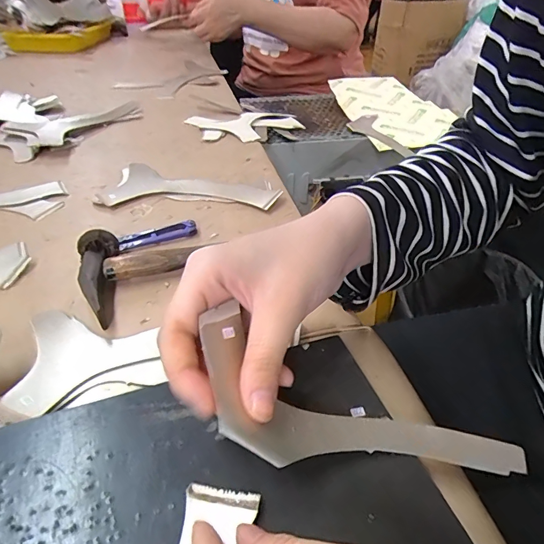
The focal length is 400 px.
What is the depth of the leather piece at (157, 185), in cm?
46.1
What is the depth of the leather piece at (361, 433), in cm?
20.6
